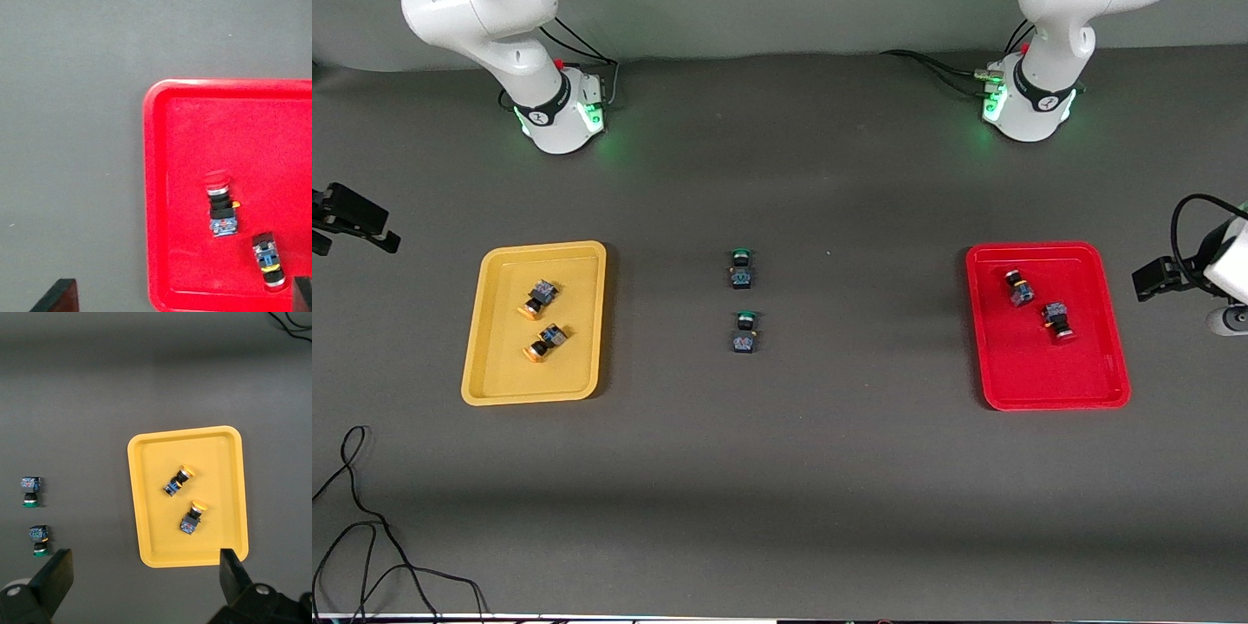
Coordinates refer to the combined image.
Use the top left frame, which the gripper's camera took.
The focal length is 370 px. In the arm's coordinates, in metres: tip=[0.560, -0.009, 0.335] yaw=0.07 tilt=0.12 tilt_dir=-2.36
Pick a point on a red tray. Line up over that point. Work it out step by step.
Red tray: pixel (180, 168)
Where the gripper would land: (224, 167)
Error right in the picture ≈ -0.061 m
Error up in the picture ≈ -0.002 m
Picture right, in the arm's axes = (cos(yaw), sin(yaw)) = (cos(0.07), sin(0.07)) = (0.998, 0.070)
Picture up, in the arm's axes = (-sin(yaw), cos(yaw)) = (-0.070, 0.998)
Move = error right · picture right + error up · picture up = -0.061 · (0.998, 0.070) + (-0.002) · (-0.070, 0.998) = (-0.061, -0.006) m
Goal = tip + move = (0.560, -0.009) + (-0.061, -0.006) = (0.499, -0.015) m
Distance to move = √((-0.061)² + (-0.006)²) = 0.061 m
Lined up before the move (within 0.02 m)? 0.061 ≥ 0.02, so no
